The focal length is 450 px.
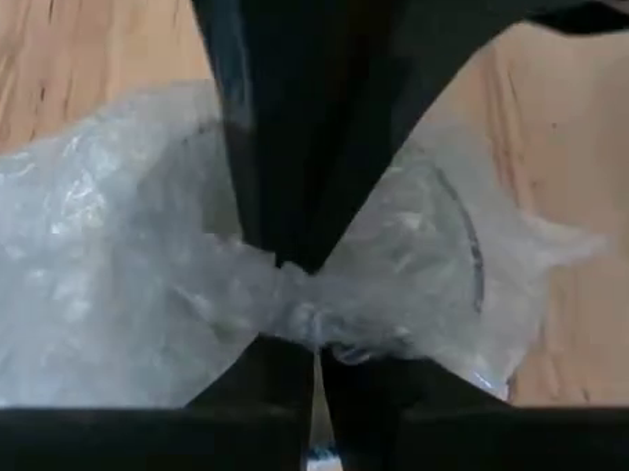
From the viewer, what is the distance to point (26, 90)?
212mm

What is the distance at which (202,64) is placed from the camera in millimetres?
233

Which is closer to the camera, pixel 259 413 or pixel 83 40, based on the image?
pixel 259 413

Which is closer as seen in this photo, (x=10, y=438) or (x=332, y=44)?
(x=10, y=438)

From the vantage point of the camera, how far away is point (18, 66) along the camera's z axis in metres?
0.21

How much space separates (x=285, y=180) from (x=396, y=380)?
35 millimetres

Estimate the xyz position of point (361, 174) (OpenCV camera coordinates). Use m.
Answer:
(0.007, -0.010, 0.074)

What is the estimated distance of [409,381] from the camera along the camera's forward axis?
0.07m

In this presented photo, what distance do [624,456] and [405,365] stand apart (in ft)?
0.11

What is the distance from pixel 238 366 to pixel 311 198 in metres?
0.03

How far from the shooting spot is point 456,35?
6.8 centimetres

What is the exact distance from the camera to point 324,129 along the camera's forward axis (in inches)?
2.70

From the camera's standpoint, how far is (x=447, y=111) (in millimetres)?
238

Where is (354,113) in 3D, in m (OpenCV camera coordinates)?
(0.006, -0.018, 0.068)

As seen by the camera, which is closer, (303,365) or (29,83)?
(303,365)

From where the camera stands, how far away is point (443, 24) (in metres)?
0.07

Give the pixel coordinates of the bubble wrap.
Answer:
(47, 268)

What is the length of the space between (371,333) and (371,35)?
5.0 centimetres
